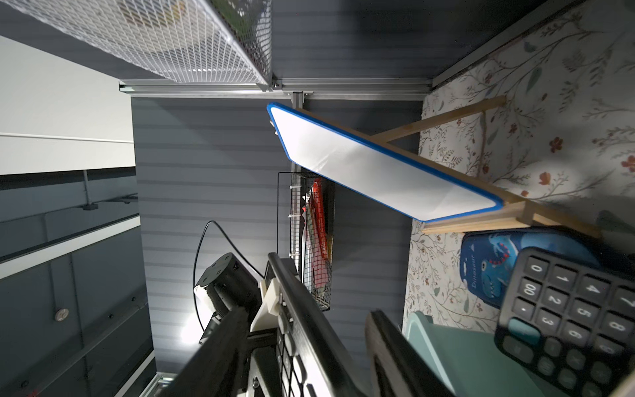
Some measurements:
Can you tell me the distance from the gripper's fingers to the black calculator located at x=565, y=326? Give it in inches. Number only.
10.2
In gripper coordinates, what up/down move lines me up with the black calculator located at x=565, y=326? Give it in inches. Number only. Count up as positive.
-3.9
